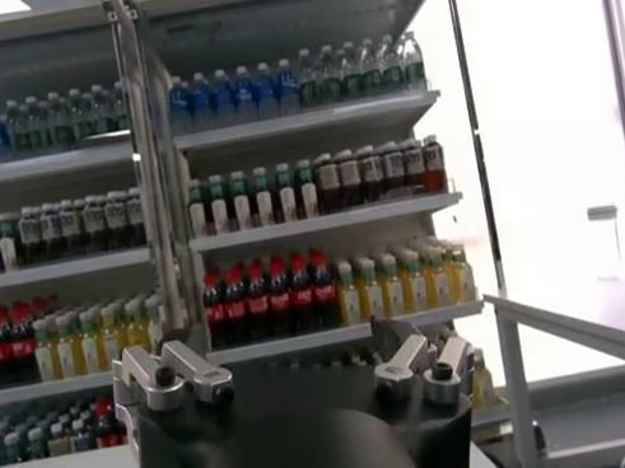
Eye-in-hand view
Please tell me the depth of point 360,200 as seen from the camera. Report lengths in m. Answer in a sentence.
From the viewpoint of this photo, point 360,200 is 1.40 meters away.
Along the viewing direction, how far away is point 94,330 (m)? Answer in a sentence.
The depth of point 94,330 is 1.27 meters.
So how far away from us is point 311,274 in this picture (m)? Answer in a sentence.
Measured from the camera, point 311,274 is 1.35 meters away.
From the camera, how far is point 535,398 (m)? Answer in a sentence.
The camera is separated from point 535,398 by 1.98 meters.
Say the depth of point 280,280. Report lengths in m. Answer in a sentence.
The z-distance from the camera to point 280,280 is 1.33 meters.
